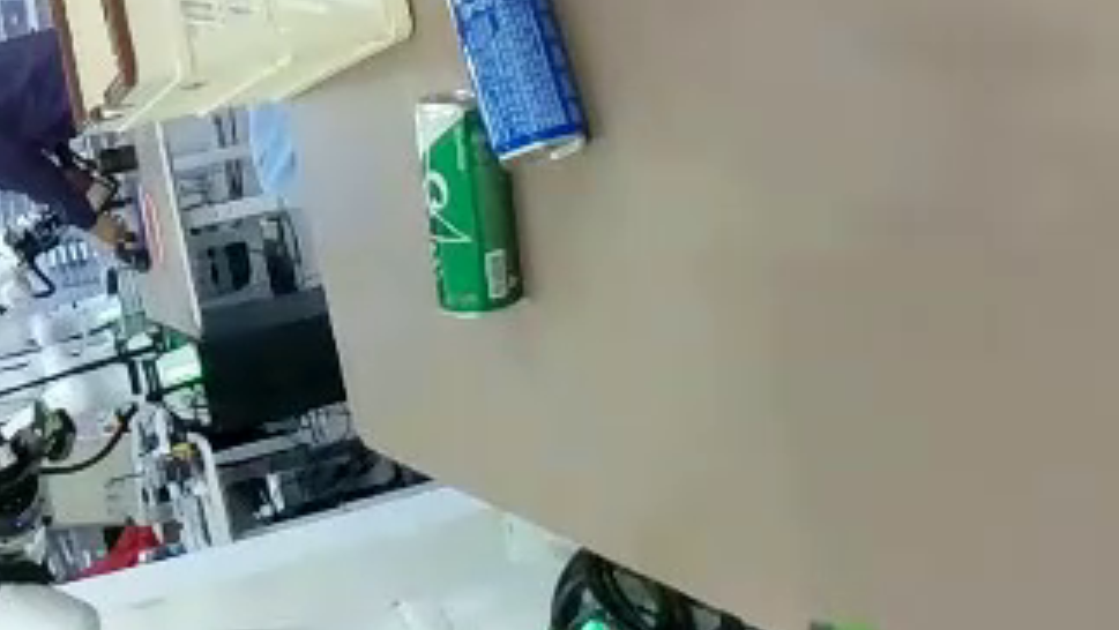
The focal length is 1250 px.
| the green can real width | 4.9cm |
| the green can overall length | 12.9cm |
